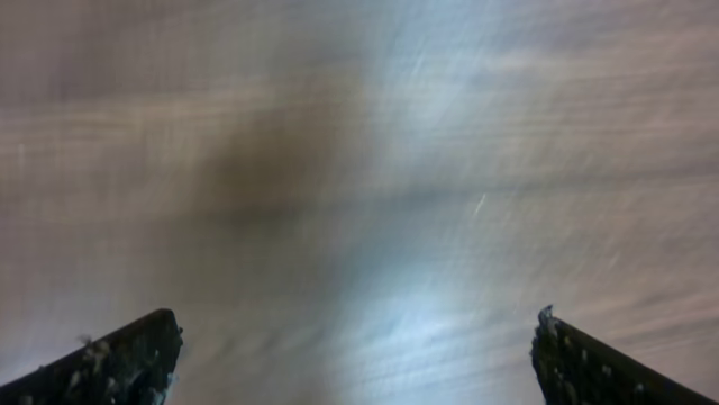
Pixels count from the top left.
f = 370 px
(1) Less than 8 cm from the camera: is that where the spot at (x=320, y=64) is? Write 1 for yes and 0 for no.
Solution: 0
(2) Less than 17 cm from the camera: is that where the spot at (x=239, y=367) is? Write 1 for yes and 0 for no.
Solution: 0
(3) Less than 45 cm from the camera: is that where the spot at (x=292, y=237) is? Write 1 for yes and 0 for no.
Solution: 1
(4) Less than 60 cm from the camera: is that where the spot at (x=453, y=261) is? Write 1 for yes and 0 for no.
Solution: 1
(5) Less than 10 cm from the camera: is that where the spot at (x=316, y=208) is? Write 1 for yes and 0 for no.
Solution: 0
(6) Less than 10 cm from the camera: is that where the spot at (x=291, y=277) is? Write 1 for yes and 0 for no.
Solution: 0
